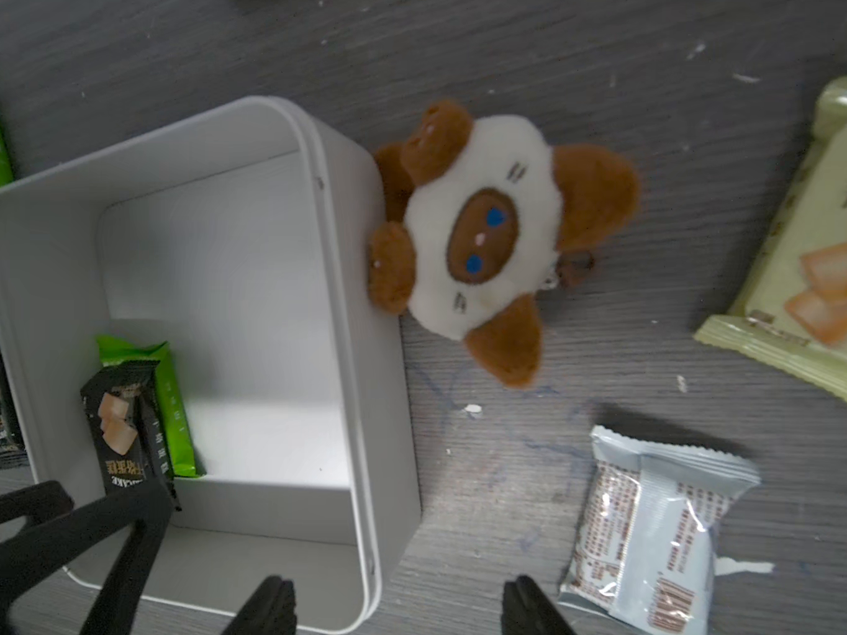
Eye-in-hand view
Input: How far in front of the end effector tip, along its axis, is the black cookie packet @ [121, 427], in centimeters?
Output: 11.7 cm.
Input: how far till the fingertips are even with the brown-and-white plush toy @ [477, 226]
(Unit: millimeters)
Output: About 81 mm.
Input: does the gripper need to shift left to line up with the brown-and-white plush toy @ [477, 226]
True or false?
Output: false
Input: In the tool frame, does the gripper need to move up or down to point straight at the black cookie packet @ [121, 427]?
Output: Down.
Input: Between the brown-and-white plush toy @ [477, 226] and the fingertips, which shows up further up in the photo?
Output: The brown-and-white plush toy @ [477, 226].
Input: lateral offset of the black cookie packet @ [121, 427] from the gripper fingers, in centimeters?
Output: 15.3 cm to the left.
